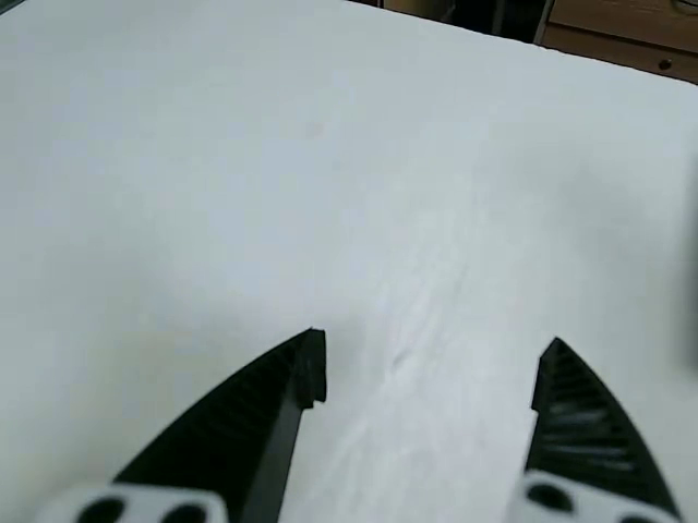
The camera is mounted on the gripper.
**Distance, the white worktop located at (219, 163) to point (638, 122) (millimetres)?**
259

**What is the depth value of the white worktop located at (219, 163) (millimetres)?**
278

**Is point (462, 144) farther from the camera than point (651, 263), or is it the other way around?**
point (462, 144)

